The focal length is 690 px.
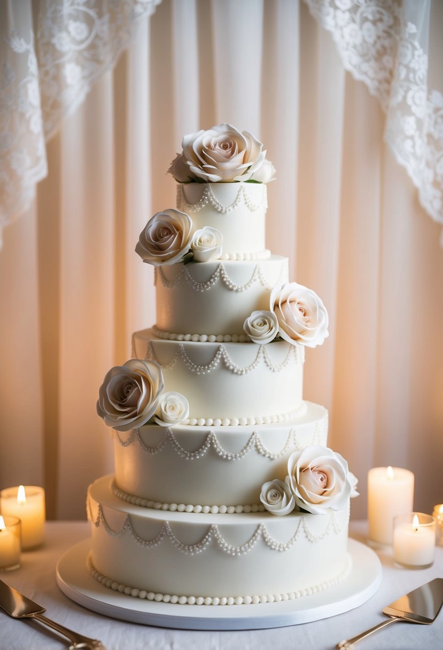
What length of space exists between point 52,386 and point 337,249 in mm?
1200

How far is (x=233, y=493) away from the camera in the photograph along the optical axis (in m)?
1.76

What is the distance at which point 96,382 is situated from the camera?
2.54 meters

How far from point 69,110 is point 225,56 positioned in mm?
575

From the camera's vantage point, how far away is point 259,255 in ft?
6.25

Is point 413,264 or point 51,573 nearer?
point 51,573

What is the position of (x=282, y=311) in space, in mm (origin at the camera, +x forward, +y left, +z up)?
(1761, -157, 35)

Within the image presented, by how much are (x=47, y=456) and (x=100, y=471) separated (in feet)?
0.74

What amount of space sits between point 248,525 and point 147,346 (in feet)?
1.75

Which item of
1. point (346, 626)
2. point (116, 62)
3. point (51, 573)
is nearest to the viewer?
point (346, 626)

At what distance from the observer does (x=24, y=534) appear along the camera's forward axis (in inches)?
84.4

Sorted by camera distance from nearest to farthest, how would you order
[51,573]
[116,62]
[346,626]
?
[346,626] < [51,573] < [116,62]

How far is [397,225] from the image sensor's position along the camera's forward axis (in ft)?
8.47

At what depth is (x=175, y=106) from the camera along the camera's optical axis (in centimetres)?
247

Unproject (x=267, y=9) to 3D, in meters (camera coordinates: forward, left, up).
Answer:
(2.49, -0.17, 1.13)

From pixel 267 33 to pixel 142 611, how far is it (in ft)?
6.43

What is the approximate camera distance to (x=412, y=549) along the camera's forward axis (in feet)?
6.63

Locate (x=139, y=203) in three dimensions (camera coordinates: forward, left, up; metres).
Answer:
(2.47, 0.29, 0.43)

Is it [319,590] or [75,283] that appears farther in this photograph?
[75,283]

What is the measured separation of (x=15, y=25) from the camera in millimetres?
2312

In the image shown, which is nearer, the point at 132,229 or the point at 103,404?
the point at 103,404

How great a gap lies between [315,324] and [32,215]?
1.22 m

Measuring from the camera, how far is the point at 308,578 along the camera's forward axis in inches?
70.3
